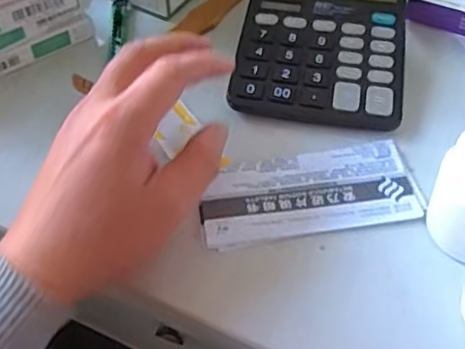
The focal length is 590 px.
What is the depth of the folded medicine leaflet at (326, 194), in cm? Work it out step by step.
Edges: (198, 211), (412, 178)
Real size ≈ 12.9 cm
Apparent size = √((412 − 198)² + (211 − 178)²) = 217 px
Depth = focal length × real size / apparent size = 590 × 12.9 / 217 = 35.1 cm
